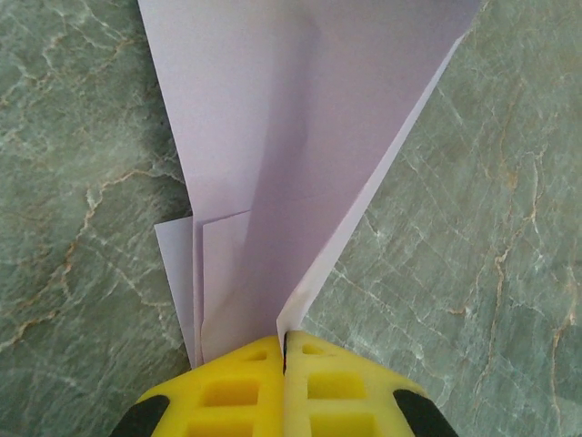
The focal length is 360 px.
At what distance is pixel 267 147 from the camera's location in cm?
10.7

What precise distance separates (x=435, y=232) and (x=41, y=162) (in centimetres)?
13.0

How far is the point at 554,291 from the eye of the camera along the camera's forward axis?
19.5 centimetres

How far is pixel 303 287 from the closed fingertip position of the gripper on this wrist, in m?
0.019

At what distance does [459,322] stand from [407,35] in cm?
12.1

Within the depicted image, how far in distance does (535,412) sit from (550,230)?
9.7 cm

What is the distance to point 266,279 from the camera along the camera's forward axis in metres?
0.099

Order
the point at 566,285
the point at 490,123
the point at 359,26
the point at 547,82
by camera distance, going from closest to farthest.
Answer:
the point at 359,26 → the point at 490,123 → the point at 566,285 → the point at 547,82

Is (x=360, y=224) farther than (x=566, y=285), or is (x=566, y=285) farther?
(x=566, y=285)

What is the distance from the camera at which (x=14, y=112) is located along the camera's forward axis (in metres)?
0.070

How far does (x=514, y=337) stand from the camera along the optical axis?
0.165 m

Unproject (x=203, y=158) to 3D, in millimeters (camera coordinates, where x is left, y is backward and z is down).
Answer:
(22, -93, -16)

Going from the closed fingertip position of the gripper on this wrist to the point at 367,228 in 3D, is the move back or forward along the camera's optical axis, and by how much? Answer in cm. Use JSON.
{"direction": "forward", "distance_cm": 2.7}

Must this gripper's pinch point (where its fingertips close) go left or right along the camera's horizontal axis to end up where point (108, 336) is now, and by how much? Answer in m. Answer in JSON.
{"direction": "left", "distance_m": 0.039}

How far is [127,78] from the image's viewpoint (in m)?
0.083

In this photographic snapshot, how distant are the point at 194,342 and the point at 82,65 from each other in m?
0.067

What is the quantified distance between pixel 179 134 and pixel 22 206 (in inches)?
1.46

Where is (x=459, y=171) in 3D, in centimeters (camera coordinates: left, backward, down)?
(-7.6, -15.6, -2.1)

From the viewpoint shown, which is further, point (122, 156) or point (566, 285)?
point (566, 285)

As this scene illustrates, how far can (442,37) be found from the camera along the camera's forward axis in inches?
6.36

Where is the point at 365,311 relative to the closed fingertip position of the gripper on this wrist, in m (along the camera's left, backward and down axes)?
(-0.024, -0.022, -0.005)

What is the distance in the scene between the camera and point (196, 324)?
85mm

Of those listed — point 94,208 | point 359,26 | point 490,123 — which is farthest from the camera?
point 490,123

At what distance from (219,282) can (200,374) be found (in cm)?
2.6

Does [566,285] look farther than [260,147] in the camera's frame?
Yes

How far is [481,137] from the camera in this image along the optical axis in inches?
6.71

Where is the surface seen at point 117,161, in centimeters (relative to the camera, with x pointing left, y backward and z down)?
(3.8, -8.0, -1.3)
